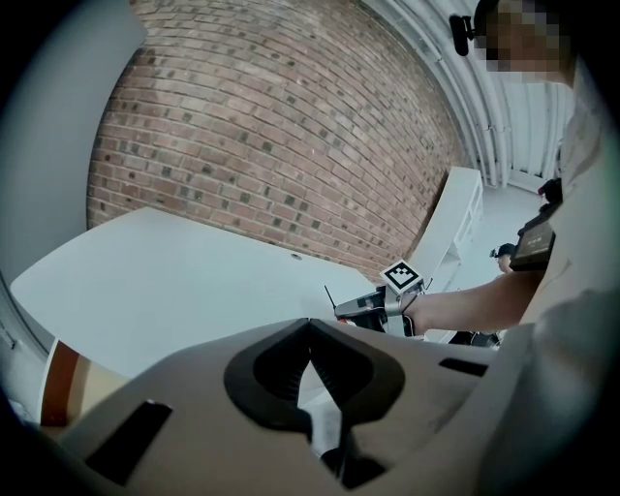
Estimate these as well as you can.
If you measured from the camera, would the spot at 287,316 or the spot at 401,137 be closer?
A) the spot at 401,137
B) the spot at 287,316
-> B)
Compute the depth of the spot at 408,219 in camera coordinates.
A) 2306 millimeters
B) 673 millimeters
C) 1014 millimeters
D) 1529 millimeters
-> C)
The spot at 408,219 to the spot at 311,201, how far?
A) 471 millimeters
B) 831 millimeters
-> B)
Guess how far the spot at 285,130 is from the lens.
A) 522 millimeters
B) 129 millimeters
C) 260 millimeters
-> A)
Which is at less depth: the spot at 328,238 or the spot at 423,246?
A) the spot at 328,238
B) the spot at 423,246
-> A)
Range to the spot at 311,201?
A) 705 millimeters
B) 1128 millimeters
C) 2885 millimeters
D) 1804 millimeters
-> A)
